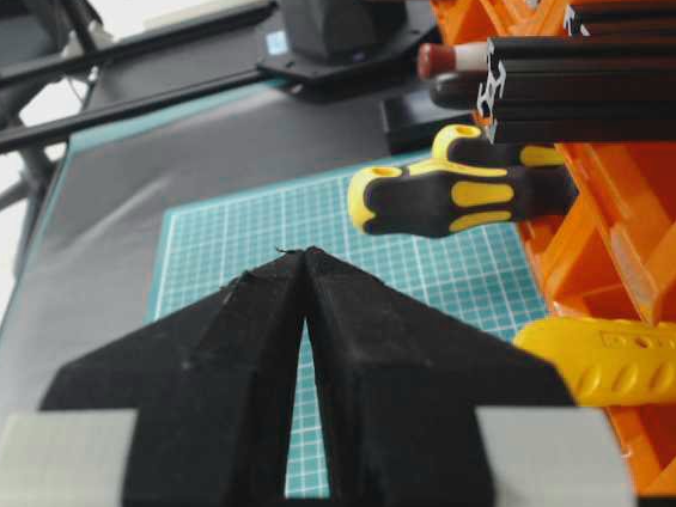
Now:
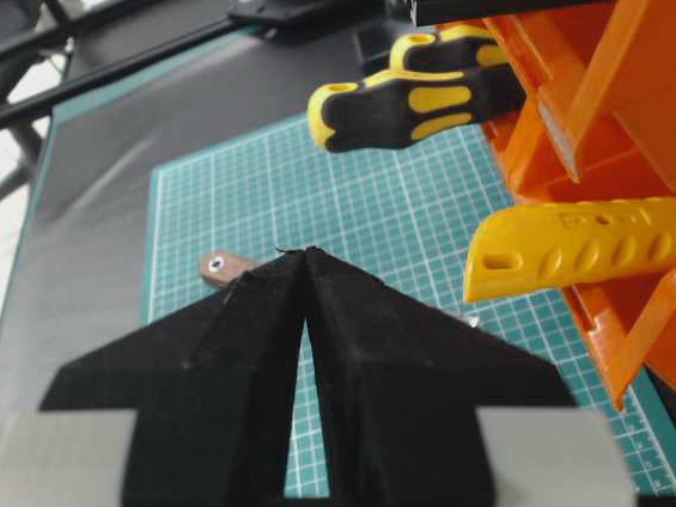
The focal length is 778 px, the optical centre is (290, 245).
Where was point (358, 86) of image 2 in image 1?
[402, 172]
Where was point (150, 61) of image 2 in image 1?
[173, 101]
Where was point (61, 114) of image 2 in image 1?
[78, 142]
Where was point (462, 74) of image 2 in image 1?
[506, 172]
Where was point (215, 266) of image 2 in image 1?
hidden
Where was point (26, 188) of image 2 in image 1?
[26, 203]
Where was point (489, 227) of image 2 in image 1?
[529, 338]
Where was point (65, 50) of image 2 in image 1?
[88, 79]
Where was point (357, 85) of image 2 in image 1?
[401, 171]
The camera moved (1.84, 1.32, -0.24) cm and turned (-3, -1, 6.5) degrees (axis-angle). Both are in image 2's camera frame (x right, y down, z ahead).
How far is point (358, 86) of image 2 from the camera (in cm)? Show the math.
Same point in image 1: (402, 172)
Lens distortion: small
With the camera's turn undone = (402, 172) rotated by (3, 1, -6.5) degrees = (405, 117)
Parallax in x = 405 - 358 = 47 px
Pixels from centre = 405 - 290 = 115 px
Depth = (focal length × move right - pixels from centre × move ahead) / parallax = (778 × 1.84 - 115 × (-0.24)) / 47 = (1431.52 - (-27.6)) / 47 = 1459.12 / 47 = 31.0 cm
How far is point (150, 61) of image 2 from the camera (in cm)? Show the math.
Same point in image 1: (173, 101)
Lens distortion: small
With the camera's turn undone = (173, 101) rotated by (3, 1, -6.5) degrees = (168, 73)
Parallax in x = 168 - 150 = 18 px
Pixels from centre = 168 - 290 = -122 px
Depth = (focal length × move right - pixels from centre × move ahead) / parallax = (778 × 1.84 - (-122) × (-0.24)) / 18 = (1431.52 - 29.28) / 18 = 1402.24 / 18 = 77.9 cm
